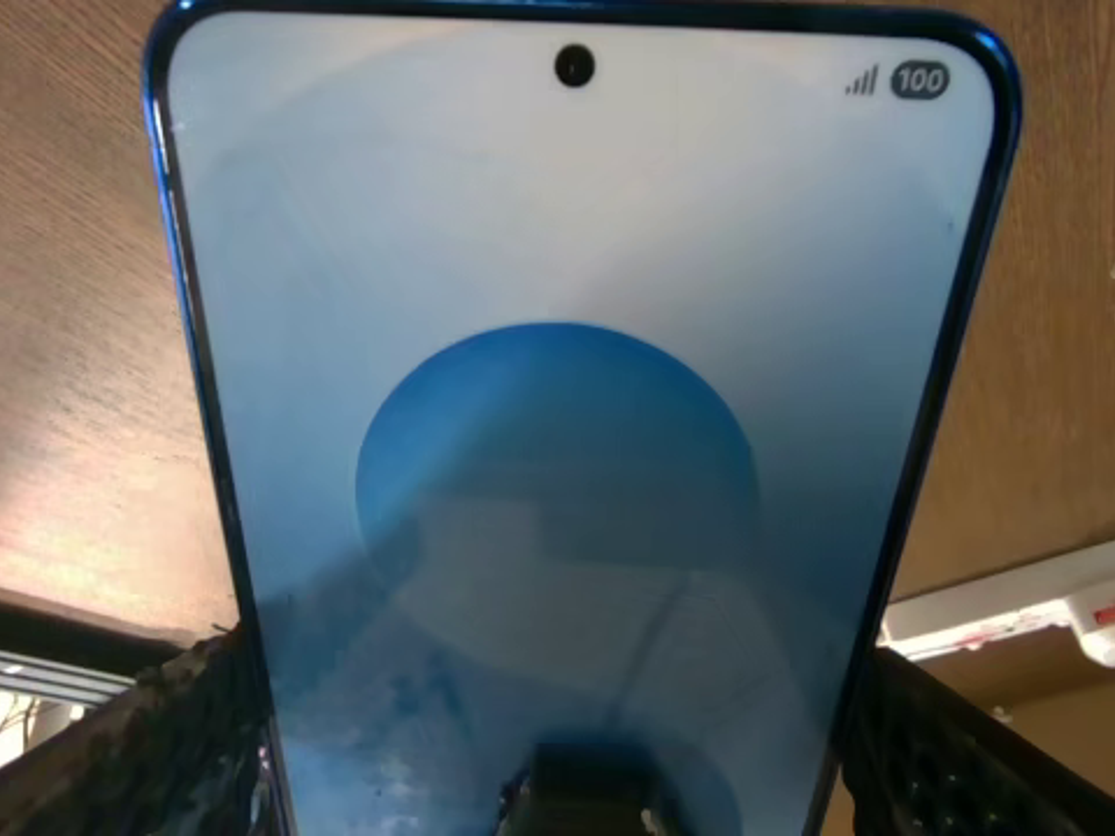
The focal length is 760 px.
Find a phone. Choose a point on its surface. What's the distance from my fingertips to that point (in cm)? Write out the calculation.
Where the fingertips would meet: at (561, 686), depth ≈ 9.5 cm
Phone: at (579, 233), depth ≈ 6.8 cm
Ahead = object depth - fingertip depth = 6.8 - 9.5 = -2.7 cm
Right of the fingertips ≈ 0.2 cm
Down from the fingertips ≈ -5.1 cm
Distance = √(ahead² + right² + down²) = √((-2.7)² + 0.2² + (-5.1)²) = 5.8 cm
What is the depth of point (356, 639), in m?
0.09
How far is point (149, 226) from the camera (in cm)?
19.8
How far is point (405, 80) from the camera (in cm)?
6.4
